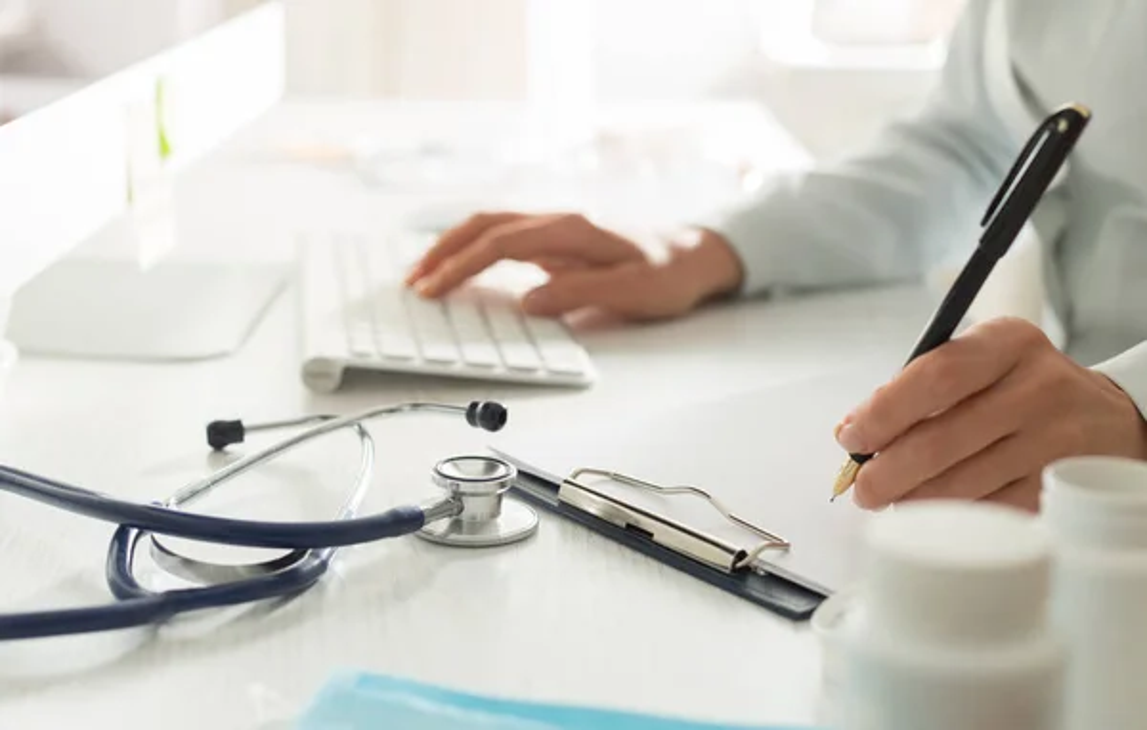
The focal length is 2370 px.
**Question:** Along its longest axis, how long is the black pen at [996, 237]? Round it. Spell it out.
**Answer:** Sixteen centimetres.

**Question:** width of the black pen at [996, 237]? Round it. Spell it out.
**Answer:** One centimetre.

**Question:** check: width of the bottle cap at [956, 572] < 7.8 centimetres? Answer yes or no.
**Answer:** Yes.

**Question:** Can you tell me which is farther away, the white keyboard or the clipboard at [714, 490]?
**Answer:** The white keyboard.

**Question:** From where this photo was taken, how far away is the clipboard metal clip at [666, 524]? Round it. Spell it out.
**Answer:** Seventy-seven centimetres.

